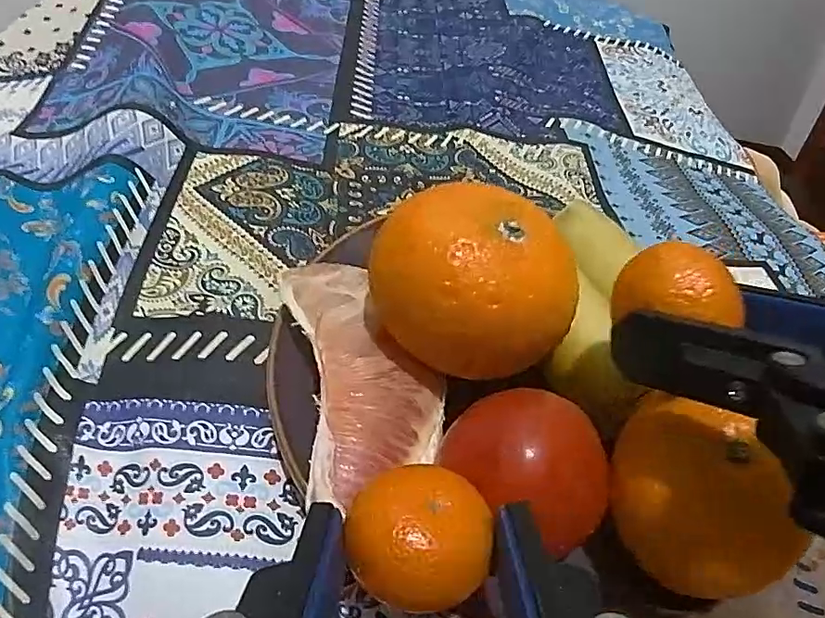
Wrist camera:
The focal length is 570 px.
Is the horizontal gap from the brown plate near (x=626, y=586) to the right edge bigger than half the image width?
=> no
If the robot kept only the left half of the image, would the part of the brown plate near (x=626, y=586) still be visible?
=> no
